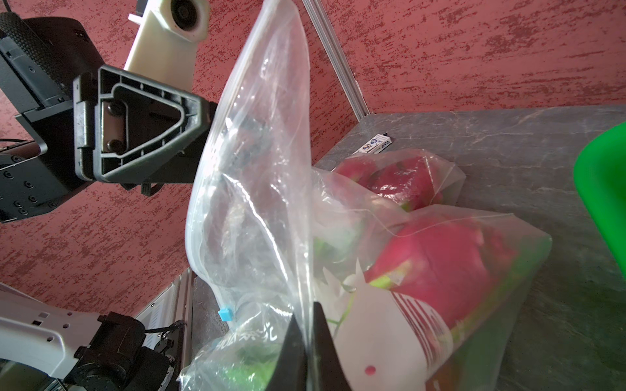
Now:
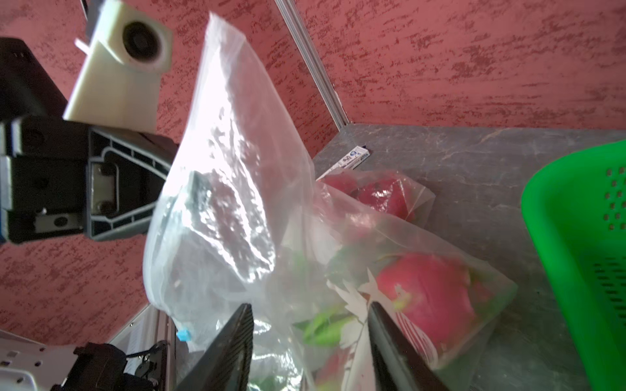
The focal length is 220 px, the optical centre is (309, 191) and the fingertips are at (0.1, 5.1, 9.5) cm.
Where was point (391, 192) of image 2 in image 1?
[415, 170]
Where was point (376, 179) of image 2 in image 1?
[399, 158]
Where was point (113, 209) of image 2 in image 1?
[123, 147]
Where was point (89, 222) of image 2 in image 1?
[99, 162]
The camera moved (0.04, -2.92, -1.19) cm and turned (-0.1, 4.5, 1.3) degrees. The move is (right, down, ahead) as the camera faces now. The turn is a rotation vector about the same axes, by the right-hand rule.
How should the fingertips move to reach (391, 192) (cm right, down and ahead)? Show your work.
Same point in image 1: (415, 170)
Lens distortion: small, but non-square pixels can throw off triangulation
Depth by eye ≈ 30.3 cm
Right of the camera = (x - centre x) * depth / focal length = (391 - 309) * 30.3 / 220 = 11.3 cm
Down from the camera = (y - centre y) * depth / focal length = (192 - 191) * 30.3 / 220 = 0.1 cm
Offset = (right, down, depth) - fingertips = (11.3, 0.1, 30.3) - (0.1, 5.1, 9.5) = (11.2, -5.0, 20.8) cm
Would closing now pinch that exact spot? no
